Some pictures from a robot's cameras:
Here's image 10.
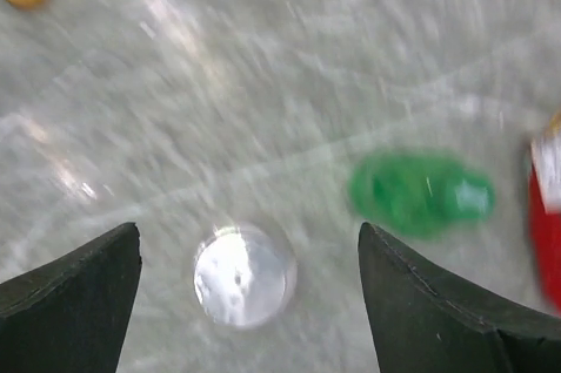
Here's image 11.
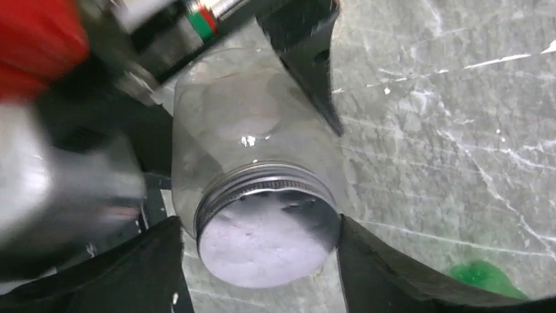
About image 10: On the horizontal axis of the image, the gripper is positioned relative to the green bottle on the left.
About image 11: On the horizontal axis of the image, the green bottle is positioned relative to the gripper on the right.
